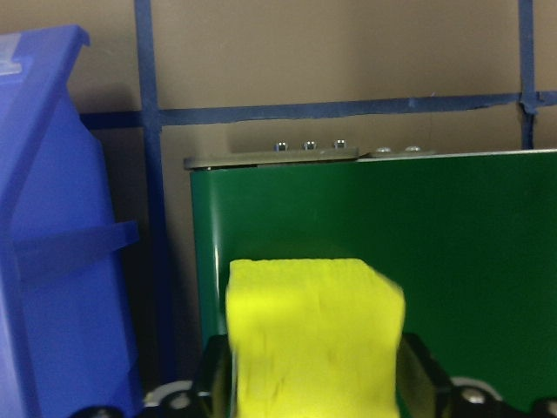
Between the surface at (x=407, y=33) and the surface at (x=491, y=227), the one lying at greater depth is the surface at (x=407, y=33).
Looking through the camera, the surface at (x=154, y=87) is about 24.4 cm away.
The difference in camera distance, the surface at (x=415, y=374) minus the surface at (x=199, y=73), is -12.6 cm.
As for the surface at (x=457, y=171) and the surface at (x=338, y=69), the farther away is the surface at (x=338, y=69).
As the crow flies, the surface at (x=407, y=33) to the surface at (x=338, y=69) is 4.9 cm.
